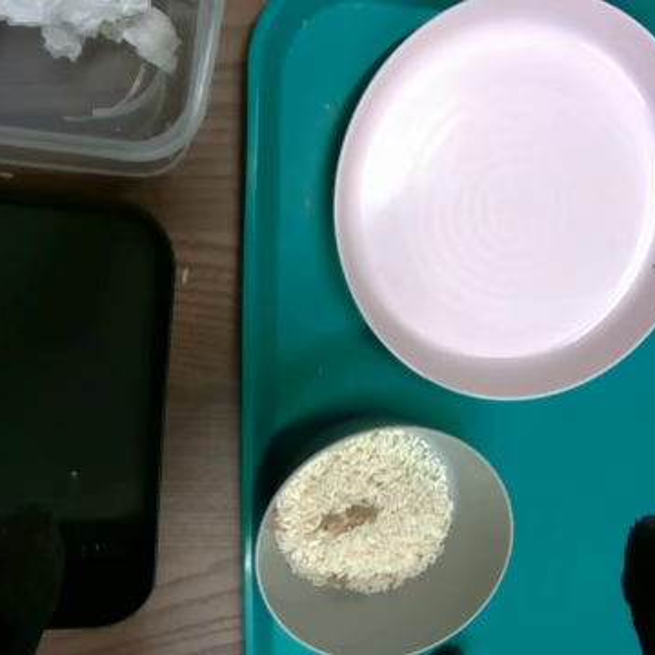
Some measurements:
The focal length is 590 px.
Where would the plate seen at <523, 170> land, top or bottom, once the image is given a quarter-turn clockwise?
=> bottom
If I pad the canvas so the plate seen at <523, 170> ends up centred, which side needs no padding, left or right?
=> left
